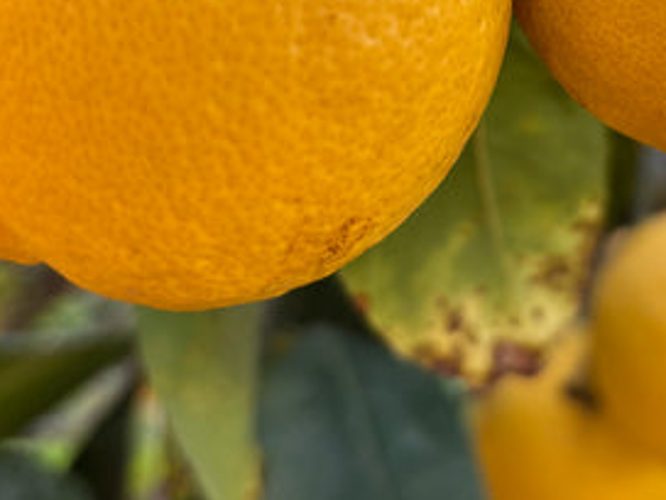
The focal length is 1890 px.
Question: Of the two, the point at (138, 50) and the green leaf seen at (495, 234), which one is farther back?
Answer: The green leaf seen at (495, 234).

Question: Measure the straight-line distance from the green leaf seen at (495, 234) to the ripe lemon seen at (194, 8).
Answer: 12.3cm.

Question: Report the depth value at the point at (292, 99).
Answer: 20.8cm.

